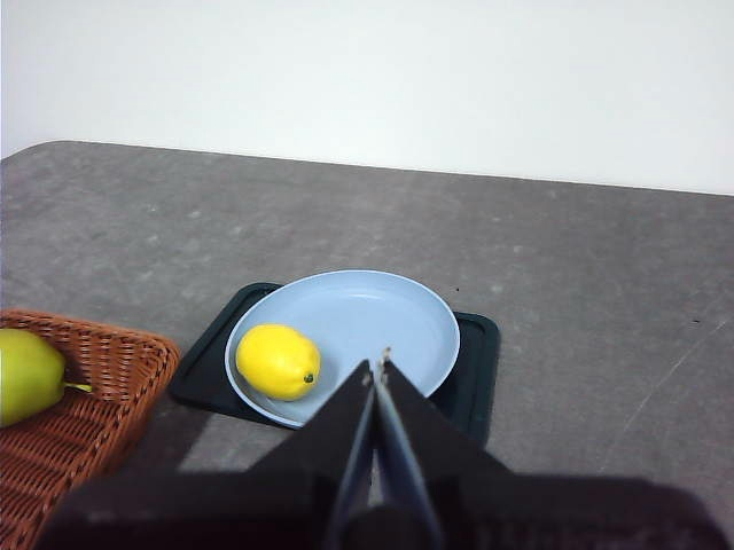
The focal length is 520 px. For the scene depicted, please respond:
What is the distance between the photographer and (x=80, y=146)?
3.010 ft

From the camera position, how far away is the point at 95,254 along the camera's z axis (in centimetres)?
62.2

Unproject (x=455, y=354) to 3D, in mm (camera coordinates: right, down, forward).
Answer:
(64, 66, 416)

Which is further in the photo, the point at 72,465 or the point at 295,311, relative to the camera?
the point at 295,311

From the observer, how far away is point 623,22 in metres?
0.62

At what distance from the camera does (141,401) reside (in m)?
0.36

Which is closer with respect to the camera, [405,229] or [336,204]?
[405,229]

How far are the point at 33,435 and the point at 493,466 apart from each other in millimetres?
434

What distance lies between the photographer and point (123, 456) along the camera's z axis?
0.37 meters

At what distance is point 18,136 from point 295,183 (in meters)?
0.59

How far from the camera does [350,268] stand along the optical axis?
1.915ft

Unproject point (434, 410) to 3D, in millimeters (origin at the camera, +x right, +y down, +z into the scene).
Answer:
(11, 27, 101)

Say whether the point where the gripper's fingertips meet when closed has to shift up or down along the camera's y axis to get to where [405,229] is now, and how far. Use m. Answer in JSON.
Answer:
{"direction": "up", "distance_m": 0.085}

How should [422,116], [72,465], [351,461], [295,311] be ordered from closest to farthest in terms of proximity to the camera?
[351,461]
[72,465]
[295,311]
[422,116]

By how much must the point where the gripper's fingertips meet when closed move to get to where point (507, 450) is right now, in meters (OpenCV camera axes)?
(0.096, 0.102, 0.261)

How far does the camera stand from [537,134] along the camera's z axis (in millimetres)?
719

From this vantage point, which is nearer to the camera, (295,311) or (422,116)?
(295,311)

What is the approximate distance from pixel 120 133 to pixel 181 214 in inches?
12.56

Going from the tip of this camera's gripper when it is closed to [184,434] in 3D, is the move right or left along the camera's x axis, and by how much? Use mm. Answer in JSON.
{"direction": "left", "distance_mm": 150}

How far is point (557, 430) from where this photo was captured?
0.40 m

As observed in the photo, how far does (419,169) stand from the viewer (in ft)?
2.60

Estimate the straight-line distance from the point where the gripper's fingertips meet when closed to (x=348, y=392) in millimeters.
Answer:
17

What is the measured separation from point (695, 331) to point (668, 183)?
30.8 centimetres

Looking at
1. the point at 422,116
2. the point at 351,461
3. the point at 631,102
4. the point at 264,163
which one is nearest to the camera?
the point at 351,461

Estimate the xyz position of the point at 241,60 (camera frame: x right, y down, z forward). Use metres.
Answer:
(-0.201, -0.318, 0.773)

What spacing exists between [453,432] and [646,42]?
68.6 cm

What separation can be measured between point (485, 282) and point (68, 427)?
1.325 ft
